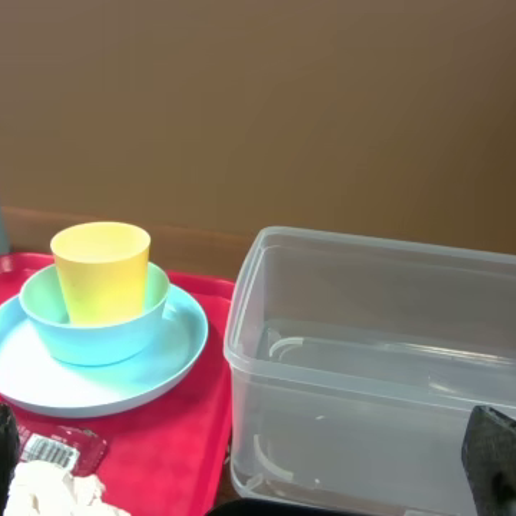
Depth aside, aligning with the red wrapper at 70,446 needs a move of 0.108 m left and 0.159 m down.
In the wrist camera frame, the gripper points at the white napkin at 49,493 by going down.
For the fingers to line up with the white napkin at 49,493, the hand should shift 0.096 m left.
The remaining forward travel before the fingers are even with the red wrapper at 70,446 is 0.144 m.
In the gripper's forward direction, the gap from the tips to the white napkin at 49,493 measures 0.088 m.
